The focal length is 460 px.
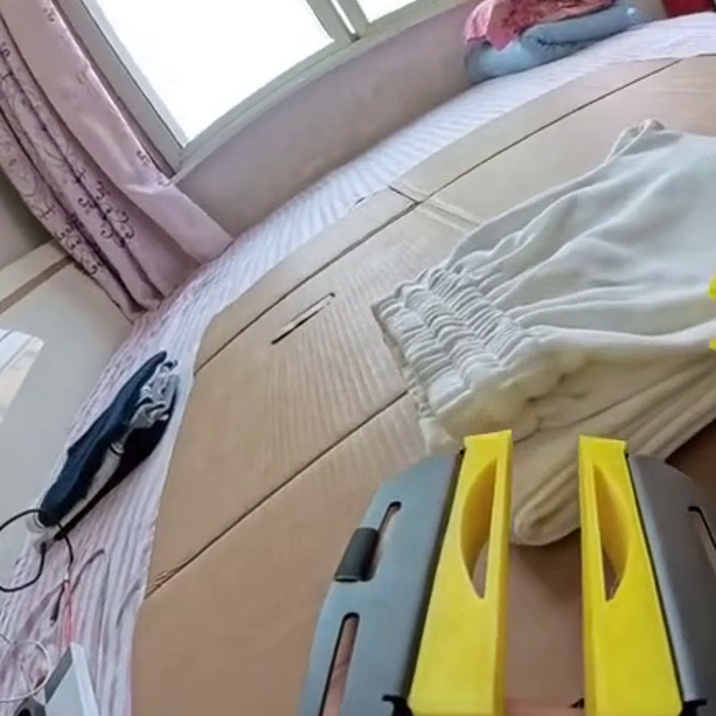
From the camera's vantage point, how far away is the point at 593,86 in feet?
3.44

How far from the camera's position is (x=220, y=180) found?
2.67 metres

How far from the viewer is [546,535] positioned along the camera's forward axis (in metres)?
0.23

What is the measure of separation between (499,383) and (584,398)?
0.177ft

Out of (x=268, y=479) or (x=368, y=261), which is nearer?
(x=268, y=479)

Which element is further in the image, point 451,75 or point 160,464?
point 451,75

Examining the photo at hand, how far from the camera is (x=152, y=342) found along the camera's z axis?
1856 millimetres

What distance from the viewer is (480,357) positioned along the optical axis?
30.2cm

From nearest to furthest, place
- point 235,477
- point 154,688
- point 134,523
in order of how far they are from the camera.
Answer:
1. point 154,688
2. point 235,477
3. point 134,523

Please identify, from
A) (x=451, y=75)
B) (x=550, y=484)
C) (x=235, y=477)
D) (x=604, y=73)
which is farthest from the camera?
(x=451, y=75)

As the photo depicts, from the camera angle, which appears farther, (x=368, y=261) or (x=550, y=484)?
(x=368, y=261)

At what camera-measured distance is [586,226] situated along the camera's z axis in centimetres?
40.3

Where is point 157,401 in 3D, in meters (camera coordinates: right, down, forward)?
(-0.456, 0.081, 1.041)

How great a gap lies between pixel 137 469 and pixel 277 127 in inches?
88.57

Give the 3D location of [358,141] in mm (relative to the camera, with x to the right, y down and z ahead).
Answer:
(-63, -1261, 2671)

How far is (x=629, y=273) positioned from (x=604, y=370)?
0.12 meters

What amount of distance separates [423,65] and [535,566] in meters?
2.94

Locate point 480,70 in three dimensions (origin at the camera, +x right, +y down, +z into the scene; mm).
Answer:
(554, -1648, 2360)

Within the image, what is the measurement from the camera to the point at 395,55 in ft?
8.19

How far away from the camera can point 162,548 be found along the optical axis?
58.7 centimetres

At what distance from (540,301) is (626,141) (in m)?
0.42

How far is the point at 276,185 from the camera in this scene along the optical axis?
272.4 cm

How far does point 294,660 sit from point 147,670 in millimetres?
242
